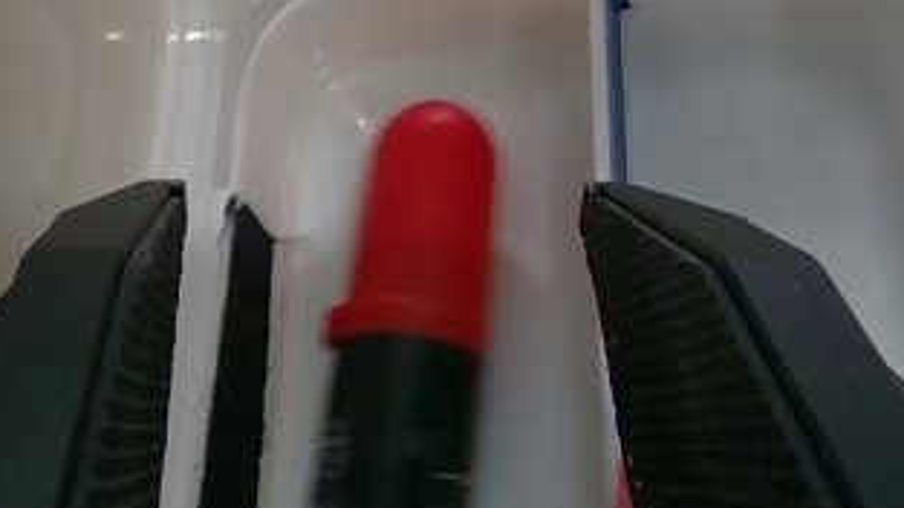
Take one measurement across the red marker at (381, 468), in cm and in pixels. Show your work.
True size ≈ 1.9 cm
Edge pixels: (320, 460), (469, 480)
Apparent size = √((469 - 320)² + (480 - 460)²) = 150 px
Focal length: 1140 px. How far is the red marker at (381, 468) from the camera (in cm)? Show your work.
Depth = focal length · true size / apparent size = 1140 · 1.9 / 150 = 14.4 cm
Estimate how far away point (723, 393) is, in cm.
7.1
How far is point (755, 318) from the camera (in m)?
0.070
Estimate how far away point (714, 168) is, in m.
0.150
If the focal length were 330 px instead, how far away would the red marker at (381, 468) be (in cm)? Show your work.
Depth = focal length · true size / apparent size = 330 · 1.9 / 150 = 4.2 cm
